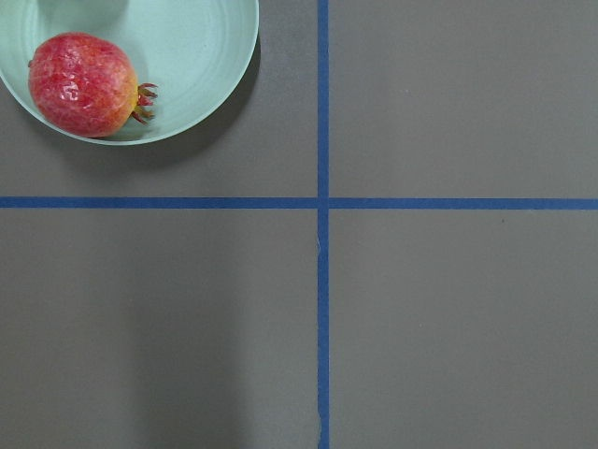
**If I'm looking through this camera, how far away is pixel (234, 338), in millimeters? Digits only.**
382

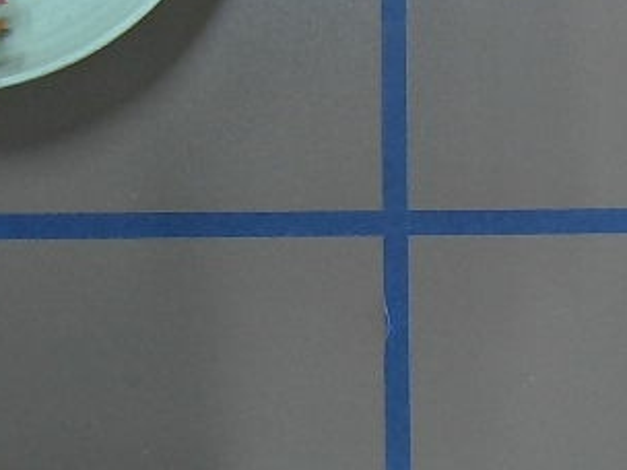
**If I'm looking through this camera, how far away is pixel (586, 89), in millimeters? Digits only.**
388

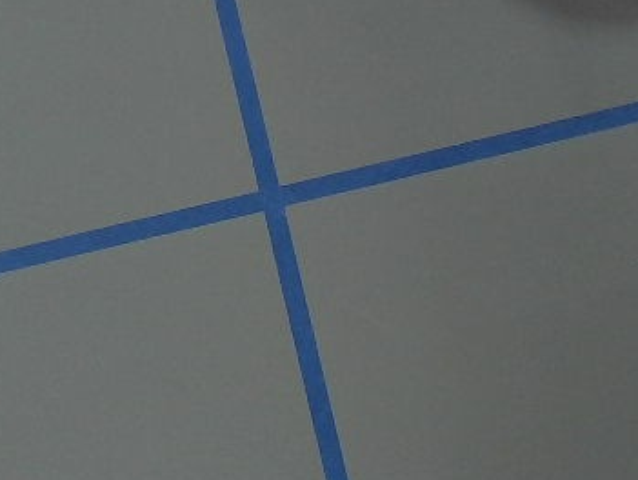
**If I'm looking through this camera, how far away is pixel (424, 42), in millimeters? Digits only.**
425

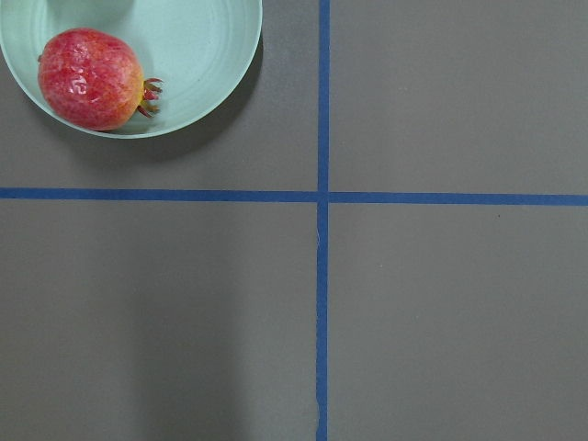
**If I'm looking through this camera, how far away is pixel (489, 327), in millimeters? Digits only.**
395

